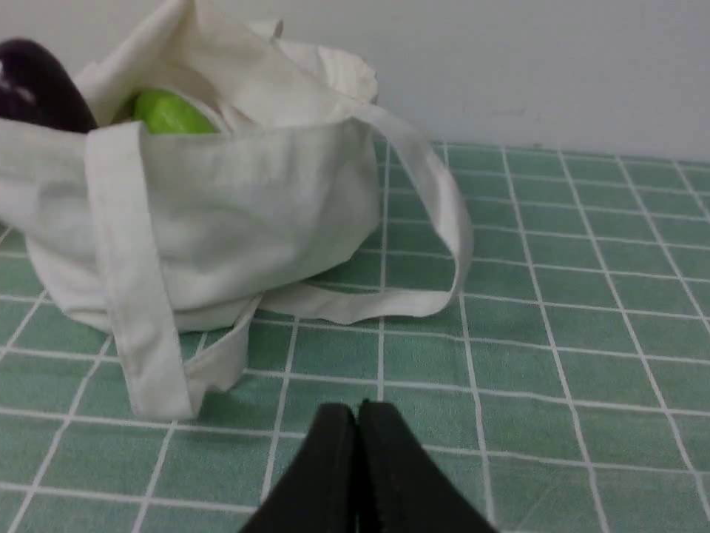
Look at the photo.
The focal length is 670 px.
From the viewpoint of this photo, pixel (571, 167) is 58 cm away.
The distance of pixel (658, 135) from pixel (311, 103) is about 36 cm.
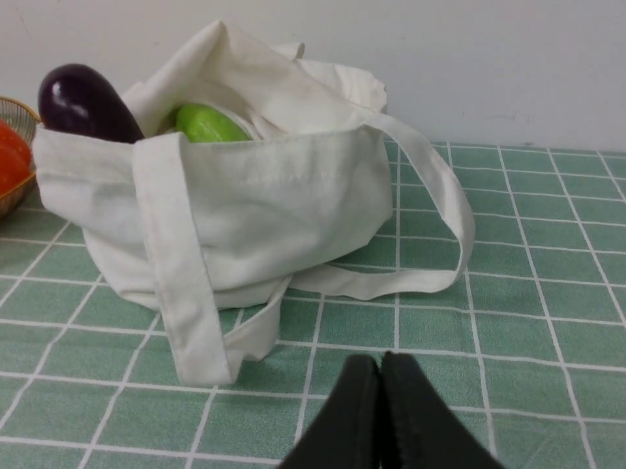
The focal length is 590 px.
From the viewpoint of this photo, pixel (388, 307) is 38 cm away.
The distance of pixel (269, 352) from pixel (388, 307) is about 8 cm.
